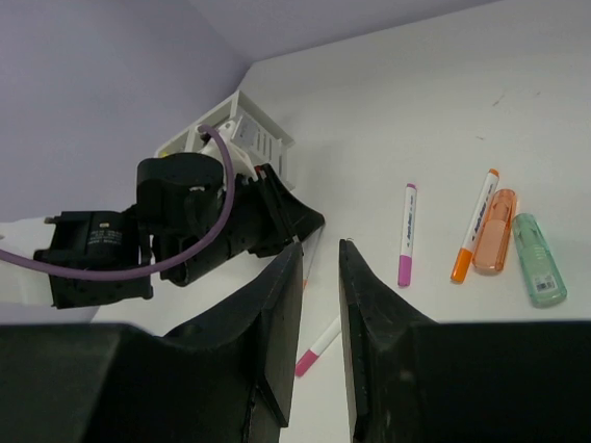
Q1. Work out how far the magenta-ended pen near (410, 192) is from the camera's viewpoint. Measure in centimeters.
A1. Around 47.0 centimeters.

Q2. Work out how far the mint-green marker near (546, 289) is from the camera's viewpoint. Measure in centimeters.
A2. Around 31.8 centimeters.

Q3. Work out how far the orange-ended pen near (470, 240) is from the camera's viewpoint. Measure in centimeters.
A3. Around 38.7 centimeters.

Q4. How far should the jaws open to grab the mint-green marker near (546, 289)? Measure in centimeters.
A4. Around 2.4 centimeters.

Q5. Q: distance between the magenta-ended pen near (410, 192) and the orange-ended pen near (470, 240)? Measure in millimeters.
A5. Around 103 millimeters.

